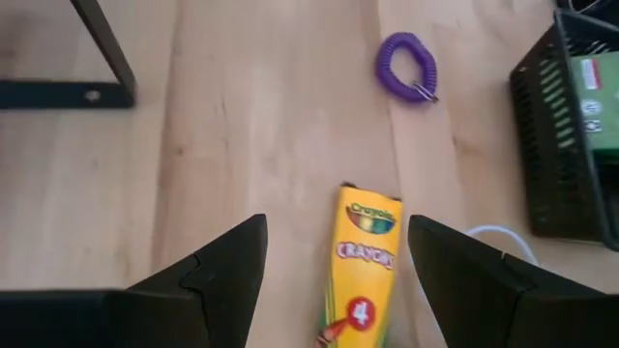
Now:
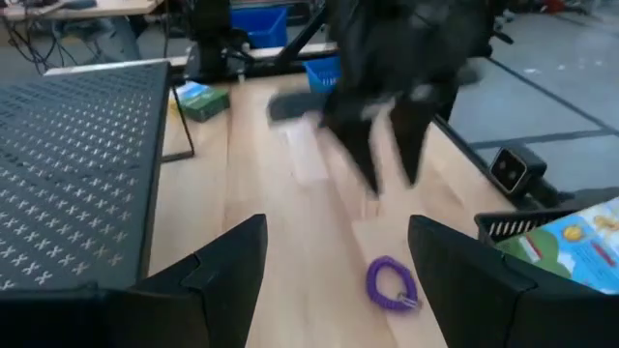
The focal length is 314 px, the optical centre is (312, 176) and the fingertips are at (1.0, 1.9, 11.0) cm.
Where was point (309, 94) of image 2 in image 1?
out of view
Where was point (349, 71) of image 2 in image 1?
out of view
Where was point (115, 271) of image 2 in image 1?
out of view
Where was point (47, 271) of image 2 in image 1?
out of view
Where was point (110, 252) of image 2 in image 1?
out of view
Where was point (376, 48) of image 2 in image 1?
out of view
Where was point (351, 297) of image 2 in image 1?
[354, 71]
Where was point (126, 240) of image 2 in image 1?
out of view
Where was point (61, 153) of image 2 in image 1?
out of view
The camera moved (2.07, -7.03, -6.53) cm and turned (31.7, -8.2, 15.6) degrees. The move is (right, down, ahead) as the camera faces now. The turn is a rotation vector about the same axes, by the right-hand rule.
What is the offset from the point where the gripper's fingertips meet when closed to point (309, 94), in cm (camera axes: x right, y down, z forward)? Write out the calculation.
Same point in image 1: out of view, so can't triangulate
Estimated depth ≈ 22.1 cm
Right of the camera = (x - centre x) × depth / focal length = (309 - 312) × 22.1 / 314 = -0.2 cm
Down from the camera = (y - centre y) × depth / focal length = (94 - 176) × 22.1 / 314 = -5.8 cm
From the fingertips = (right, down, depth) - fingertips = (-0.2, -5.8, 22.1) - (1.0, 1.9, 11.0) = (-1.2, -7.7, 11.1) cm
Between the fingers? no
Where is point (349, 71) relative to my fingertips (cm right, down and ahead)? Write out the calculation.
Same point in image 1: out of view, so can't triangulate
Estimated depth ≈ 23.1 cm
Right of the camera = (x - centre x) × depth / focal length = (349 - 312) × 23.1 / 314 = 2.7 cm
Down from the camera = (y - centre y) × depth / focal length = (71 - 176) × 23.1 / 314 = -7.7 cm
From the fingertips = (right, down, depth) - fingertips = (2.7, -7.7, 23.1) - (1.0, 1.9, 11.0) = (1.7, -9.6, 12.1) cm
Between the fingers? no
